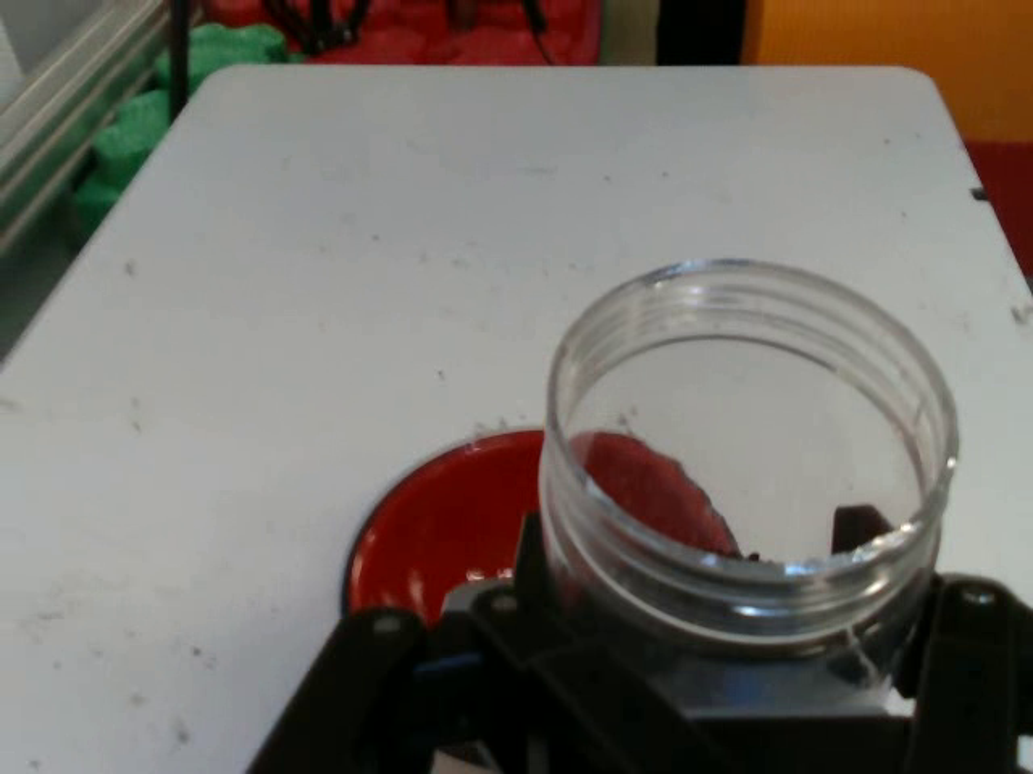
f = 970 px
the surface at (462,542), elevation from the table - 28 millimetres
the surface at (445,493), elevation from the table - 50 millimetres
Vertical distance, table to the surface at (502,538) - 23 millimetres
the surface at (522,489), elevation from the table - 40 millimetres
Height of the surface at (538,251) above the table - 0 millimetres
